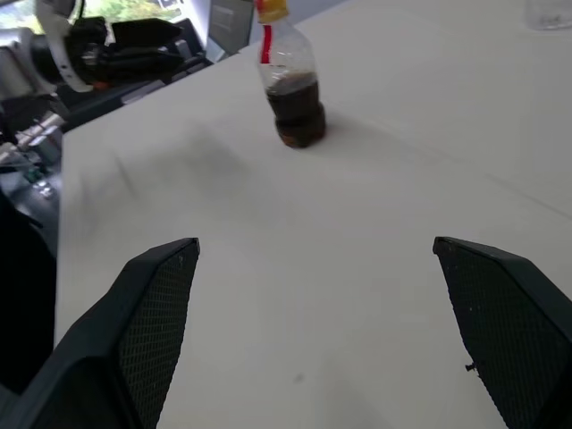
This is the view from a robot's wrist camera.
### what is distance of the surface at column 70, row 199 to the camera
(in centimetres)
47.1 cm

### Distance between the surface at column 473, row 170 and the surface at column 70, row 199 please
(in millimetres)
481 mm

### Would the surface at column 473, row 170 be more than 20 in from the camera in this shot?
no

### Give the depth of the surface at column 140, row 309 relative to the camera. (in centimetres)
6.4 cm

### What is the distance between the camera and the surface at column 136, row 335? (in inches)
2.4 in

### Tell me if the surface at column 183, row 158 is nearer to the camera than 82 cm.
yes

